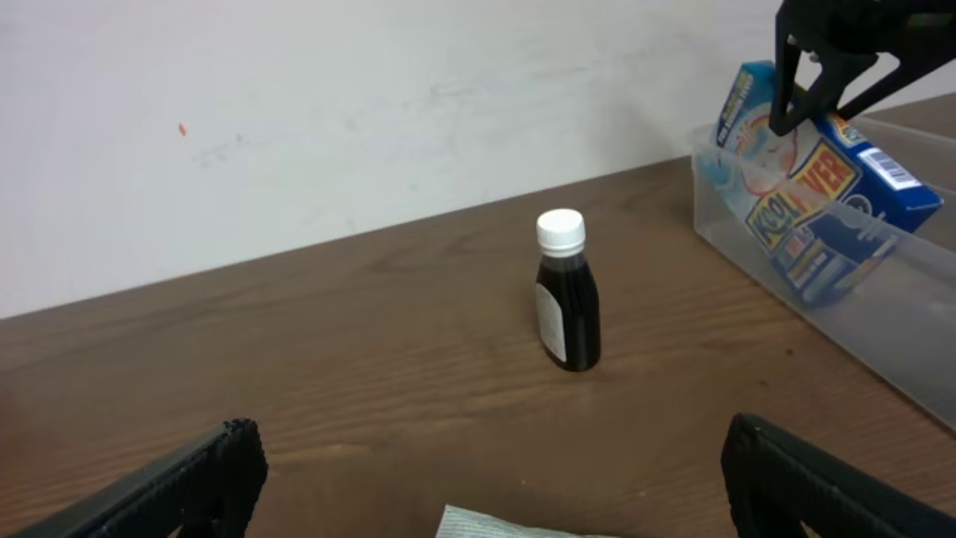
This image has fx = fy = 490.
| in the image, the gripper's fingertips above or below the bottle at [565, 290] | below |
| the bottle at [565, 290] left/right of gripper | right |
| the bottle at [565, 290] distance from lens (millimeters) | 314 |
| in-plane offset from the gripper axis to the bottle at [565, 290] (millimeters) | right by 54, down by 78 |
